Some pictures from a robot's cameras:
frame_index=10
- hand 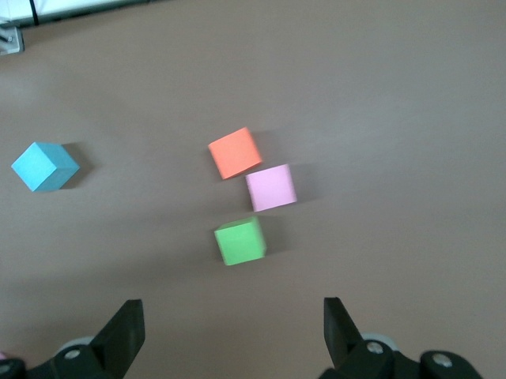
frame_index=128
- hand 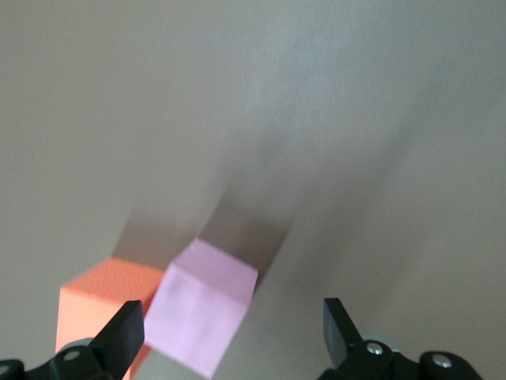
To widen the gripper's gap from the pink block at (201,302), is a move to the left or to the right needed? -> right
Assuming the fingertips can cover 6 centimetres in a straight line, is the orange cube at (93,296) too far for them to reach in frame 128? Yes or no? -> Yes
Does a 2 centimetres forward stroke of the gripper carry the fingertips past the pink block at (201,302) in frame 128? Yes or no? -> No
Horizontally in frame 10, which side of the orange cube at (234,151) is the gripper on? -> right
